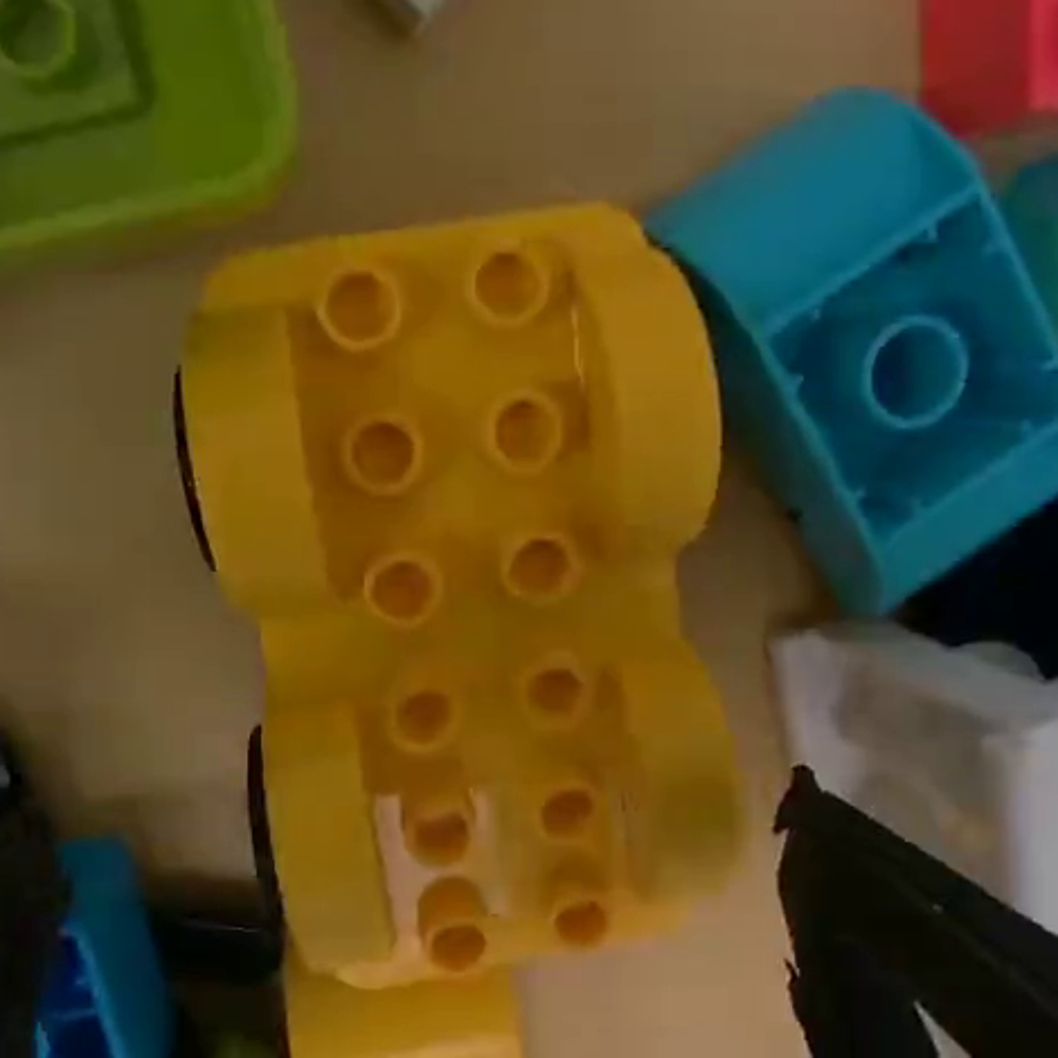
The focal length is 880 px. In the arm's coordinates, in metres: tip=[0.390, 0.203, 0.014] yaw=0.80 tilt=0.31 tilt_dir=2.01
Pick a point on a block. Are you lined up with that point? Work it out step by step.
Block: pixel (903, 392)
Spot straight below the gripper: (409, 780)
Gap right in the picture ≈ 0.064 m
Gap up in the picture ≈ 0.049 m
Picture right, in the arm's axes = (cos(yaw), sin(yaw)) = (cos(0.80), sin(0.80)) = (0.697, 0.717)
Picture up, in the arm's axes = (-sin(yaw), cos(yaw)) = (-0.717, 0.697)
Move = gap right × picture right + gap up × picture up = 0.064 × (0.697, 0.717) + 0.049 × (-0.717, 0.697) = (0.009, 0.080) m
Target = tip + move = (0.390, 0.203) + (0.009, 0.080) = (0.399, 0.283) m
Distance to move = √(0.009² + 0.080²) = 0.081 m
Lined up (within 0.02 m)? 0.081 ≥ 0.02, so no
